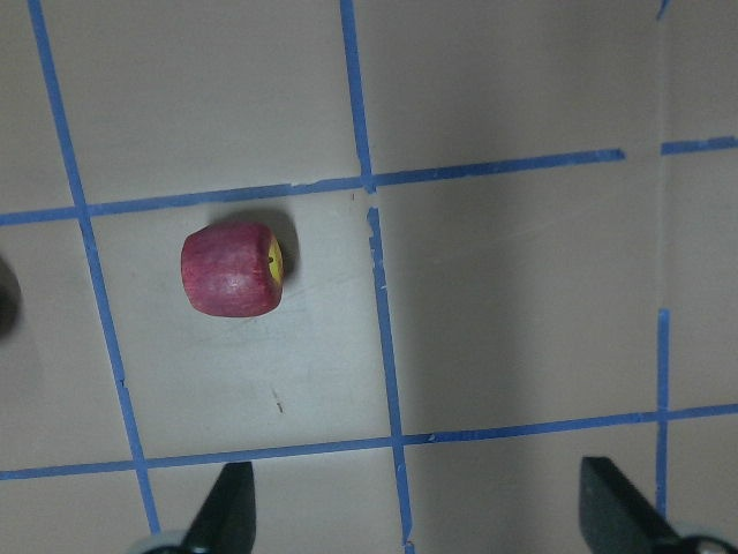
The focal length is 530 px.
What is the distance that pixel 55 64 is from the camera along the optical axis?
0.415 m

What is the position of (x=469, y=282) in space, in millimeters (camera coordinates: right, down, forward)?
(83, 3, 453)

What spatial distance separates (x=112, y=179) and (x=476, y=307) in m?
0.320

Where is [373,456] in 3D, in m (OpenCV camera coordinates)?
(0.001, 0.164, 0.494)

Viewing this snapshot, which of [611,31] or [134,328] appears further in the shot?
[134,328]

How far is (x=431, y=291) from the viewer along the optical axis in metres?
0.456

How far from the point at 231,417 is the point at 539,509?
30.1 centimetres

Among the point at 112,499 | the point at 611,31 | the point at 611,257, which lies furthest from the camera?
the point at 112,499

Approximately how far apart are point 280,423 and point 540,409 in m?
0.235

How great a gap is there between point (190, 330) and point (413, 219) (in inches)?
8.47

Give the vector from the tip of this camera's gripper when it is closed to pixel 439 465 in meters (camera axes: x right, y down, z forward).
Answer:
(0.050, 0.115, 0.335)

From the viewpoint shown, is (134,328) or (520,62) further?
(134,328)

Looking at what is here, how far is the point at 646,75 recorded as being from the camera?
41.2 cm

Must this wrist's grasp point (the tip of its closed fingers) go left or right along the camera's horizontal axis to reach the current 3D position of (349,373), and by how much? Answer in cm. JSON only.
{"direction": "left", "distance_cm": 3.2}

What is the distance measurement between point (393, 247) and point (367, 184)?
0.057 meters

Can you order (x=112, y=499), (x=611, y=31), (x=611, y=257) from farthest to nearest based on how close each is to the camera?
(x=112, y=499) → (x=611, y=257) → (x=611, y=31)

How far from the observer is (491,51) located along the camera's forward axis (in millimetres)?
410

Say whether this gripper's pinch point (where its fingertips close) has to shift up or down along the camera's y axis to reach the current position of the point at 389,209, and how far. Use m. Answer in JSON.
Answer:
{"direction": "up", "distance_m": 0.115}

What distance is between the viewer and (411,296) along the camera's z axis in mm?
457

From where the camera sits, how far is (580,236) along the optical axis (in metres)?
0.442

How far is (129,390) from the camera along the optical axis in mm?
480

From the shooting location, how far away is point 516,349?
0.467 meters

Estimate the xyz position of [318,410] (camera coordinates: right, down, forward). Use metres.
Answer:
(-0.048, 0.118, 0.483)

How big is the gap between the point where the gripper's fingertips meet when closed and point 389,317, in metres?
0.303

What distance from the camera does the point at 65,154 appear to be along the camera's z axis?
1.412 feet

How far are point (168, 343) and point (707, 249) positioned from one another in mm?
465

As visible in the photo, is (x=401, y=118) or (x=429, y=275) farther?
(x=429, y=275)
